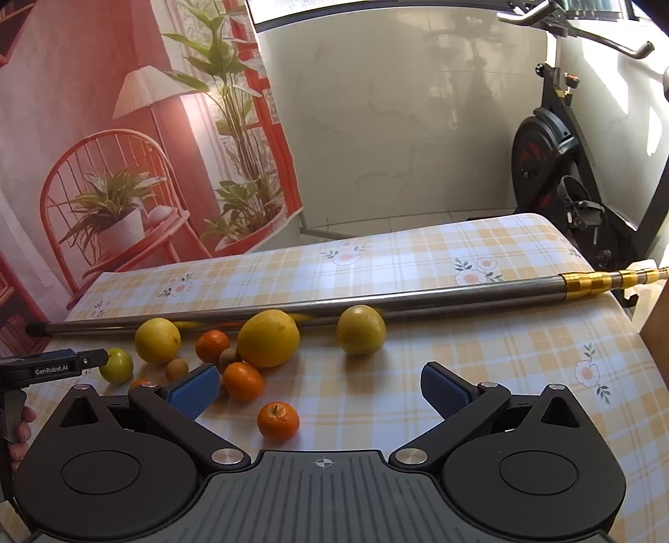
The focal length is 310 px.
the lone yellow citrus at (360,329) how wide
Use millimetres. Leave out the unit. 46
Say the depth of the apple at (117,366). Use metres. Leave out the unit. 0.314
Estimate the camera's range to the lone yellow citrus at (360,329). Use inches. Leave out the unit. 10.9
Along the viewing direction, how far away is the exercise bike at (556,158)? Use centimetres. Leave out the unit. 70.5
